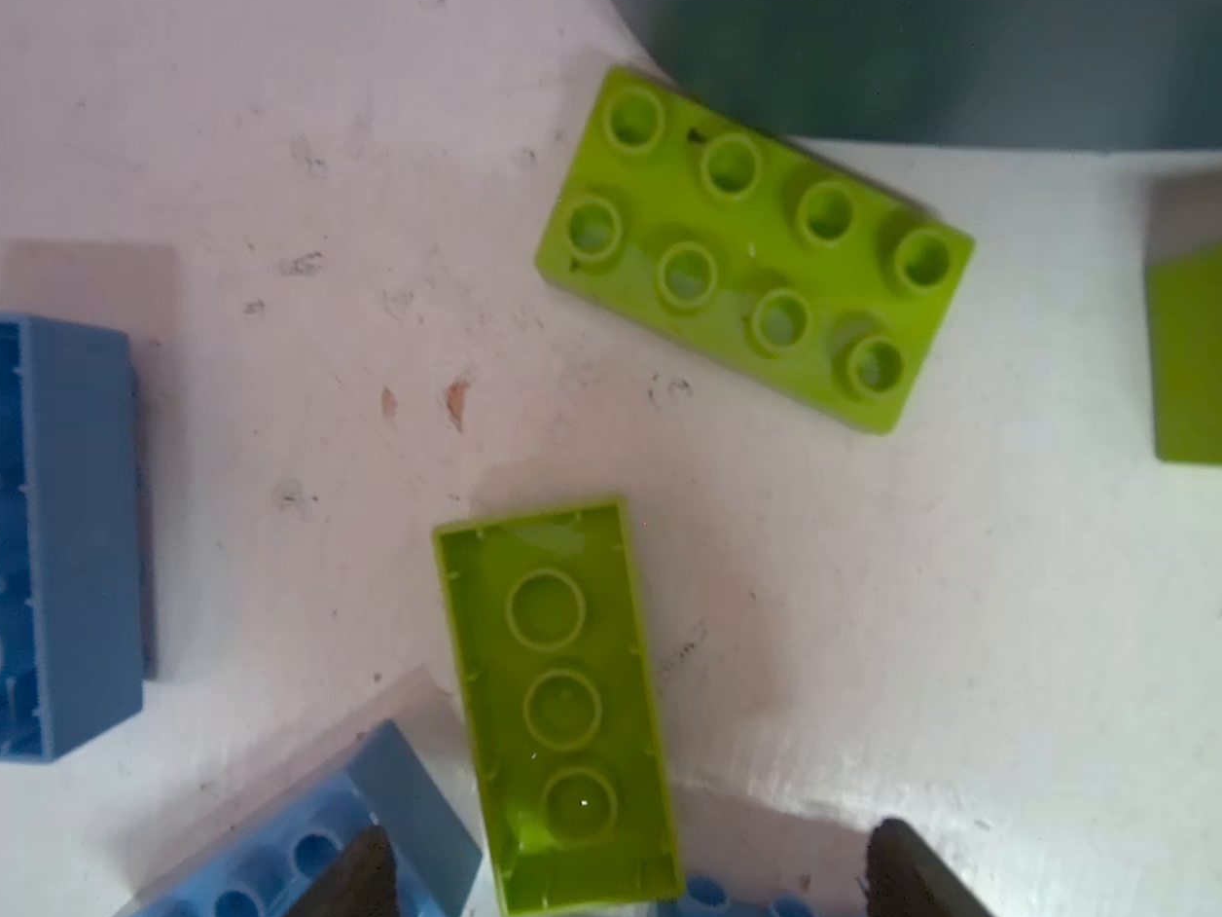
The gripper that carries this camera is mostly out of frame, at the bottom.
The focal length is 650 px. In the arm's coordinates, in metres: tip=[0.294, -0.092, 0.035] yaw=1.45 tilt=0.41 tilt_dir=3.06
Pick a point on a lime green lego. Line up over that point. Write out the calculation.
Lime green lego: pixel (709, 233)
Where the gripper would land: (618, 810)
Error right in the picture ≈ 0.015 m
Error up in the picture ≈ 0.089 m
Picture right, in the arm's axes = (cos(yaw), sin(yaw)) = (cos(1.45), sin(1.45)) = (0.121, 0.993)
Picture up, in the arm's axes = (-sin(yaw), cos(yaw)) = (-0.993, 0.121)
Move = error right × picture right + error up × picture up = 0.015 × (0.121, 0.993) + 0.089 × (-0.993, 0.121) = (-0.087, 0.026) m
Goal = tip + move = (0.294, -0.092) + (-0.087, 0.026) = (0.207, -0.066) m
Distance to move = √((-0.087)² + 0.026²) = 0.091 m
Lined up before the move (within 0.02 m)? 0.091 ≥ 0.02, so no
